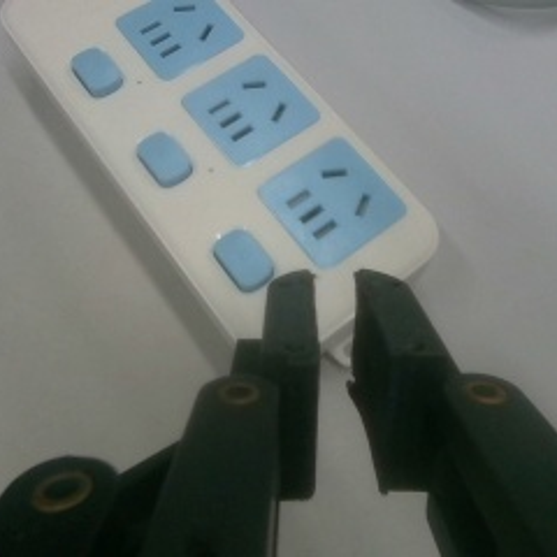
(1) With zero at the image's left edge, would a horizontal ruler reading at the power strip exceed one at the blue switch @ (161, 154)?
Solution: Yes.
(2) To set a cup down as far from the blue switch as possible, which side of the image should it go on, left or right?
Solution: Right.
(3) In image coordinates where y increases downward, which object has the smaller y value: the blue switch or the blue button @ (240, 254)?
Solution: The blue switch.
